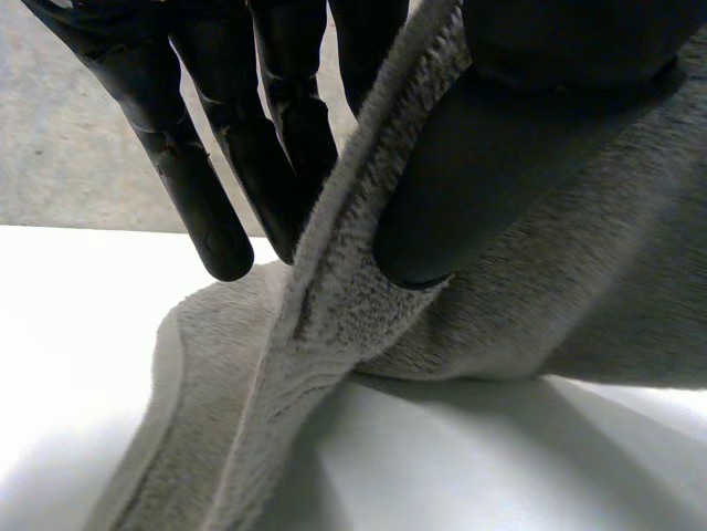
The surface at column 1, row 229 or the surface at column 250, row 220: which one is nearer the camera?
The surface at column 1, row 229
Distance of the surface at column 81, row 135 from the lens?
23.0 inches
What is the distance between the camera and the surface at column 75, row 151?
23.1 inches
